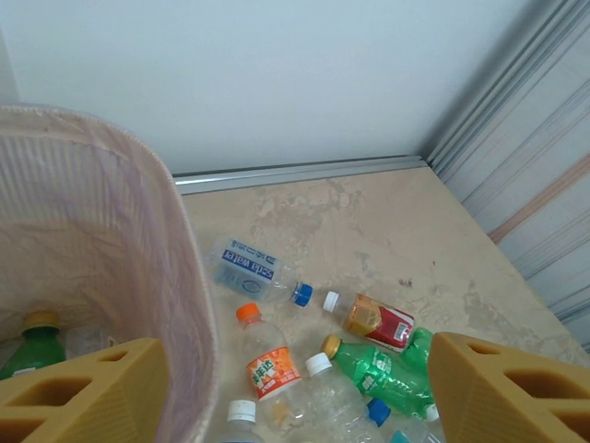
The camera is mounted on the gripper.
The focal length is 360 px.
distance camera the green bottle at column 33, row 346
Give it in cm. No need to be exact. Answer in JSON. Answer: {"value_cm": 35}
For this image, determine the depth of the bin wall at column 120, row 249. Give it in cm. No need to be exact. Answer in JSON. Answer: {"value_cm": 32}
How far are the bin wall at column 120, row 249 and the green bottle at column 33, row 346 from each other (cm)? No need to be exact. Answer in JSON. Answer: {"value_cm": 15}
Depth to point column 24, row 399, please. Give it in cm. No need to be exact. Answer in JSON. Answer: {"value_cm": 7}
What is the distance between point column 24, row 399 and point column 349, row 182, measured point to point (cm)? No need to be exact. Answer in JSON. Answer: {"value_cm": 76}
